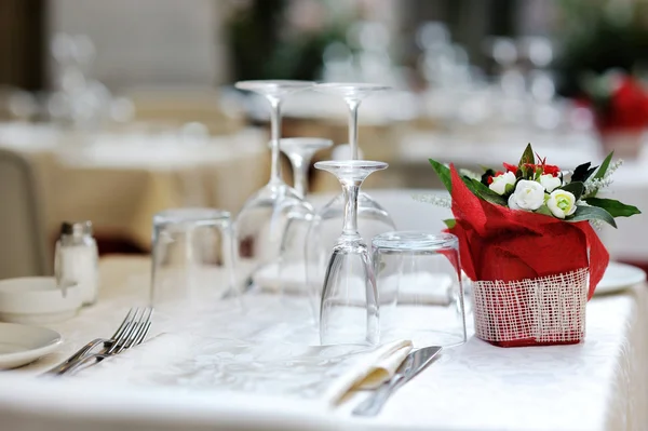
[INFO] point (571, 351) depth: 4.0 ft
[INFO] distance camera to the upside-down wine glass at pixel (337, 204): 4.4 ft
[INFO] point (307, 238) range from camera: 4.5 ft
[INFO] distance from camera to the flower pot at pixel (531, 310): 4.1 ft
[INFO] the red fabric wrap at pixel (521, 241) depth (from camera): 4.0 ft
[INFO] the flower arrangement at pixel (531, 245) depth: 4.0 ft
